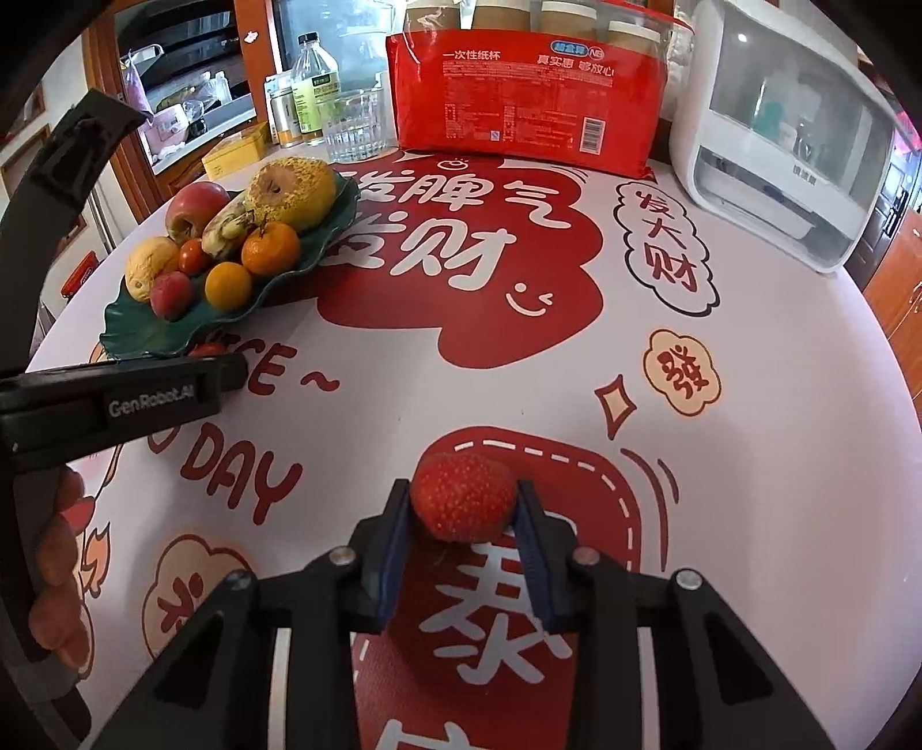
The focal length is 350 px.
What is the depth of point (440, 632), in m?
0.10
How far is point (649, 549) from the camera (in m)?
0.11
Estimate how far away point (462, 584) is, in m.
0.11
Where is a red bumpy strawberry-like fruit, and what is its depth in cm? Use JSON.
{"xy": [464, 497], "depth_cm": 9.7}
